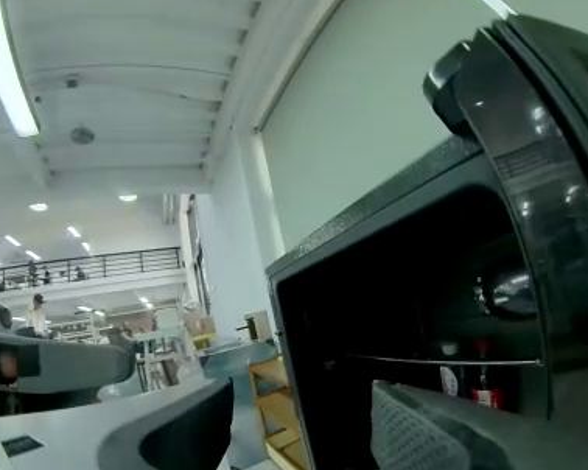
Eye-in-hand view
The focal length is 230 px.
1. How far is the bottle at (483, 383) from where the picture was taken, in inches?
10.9 in
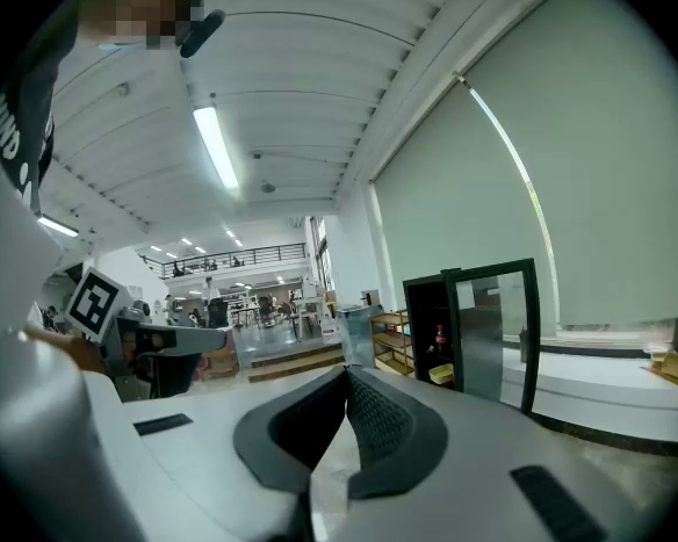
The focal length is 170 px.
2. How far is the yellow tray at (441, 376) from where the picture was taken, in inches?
30.5 in
